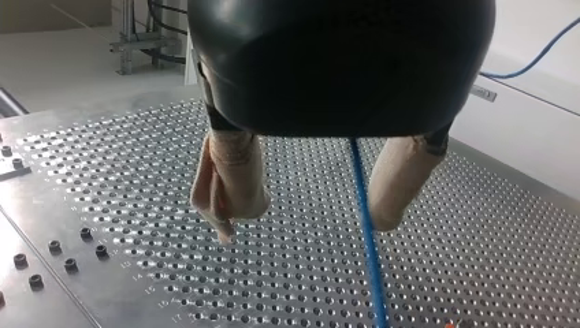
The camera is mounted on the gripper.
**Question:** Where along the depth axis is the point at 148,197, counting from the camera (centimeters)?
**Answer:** It's about 49.0 cm away.

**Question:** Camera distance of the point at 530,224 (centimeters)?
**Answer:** I'd say 62.9 cm.

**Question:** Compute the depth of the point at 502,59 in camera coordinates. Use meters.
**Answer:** About 1.069 m from the camera.

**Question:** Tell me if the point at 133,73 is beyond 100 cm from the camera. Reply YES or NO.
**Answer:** YES

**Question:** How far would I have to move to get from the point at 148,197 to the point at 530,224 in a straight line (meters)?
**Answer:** Just about 0.547 m.

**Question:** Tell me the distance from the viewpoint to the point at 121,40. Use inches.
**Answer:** It's 84.5 in away.

